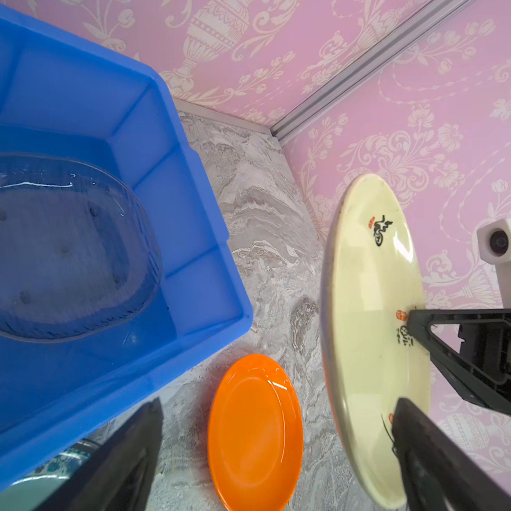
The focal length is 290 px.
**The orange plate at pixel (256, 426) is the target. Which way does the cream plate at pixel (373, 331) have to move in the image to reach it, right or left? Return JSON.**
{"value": "left"}

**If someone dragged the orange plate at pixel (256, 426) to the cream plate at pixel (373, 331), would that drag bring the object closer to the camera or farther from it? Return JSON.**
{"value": "closer"}

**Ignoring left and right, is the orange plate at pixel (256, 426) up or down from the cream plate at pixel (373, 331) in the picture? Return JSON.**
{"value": "down"}

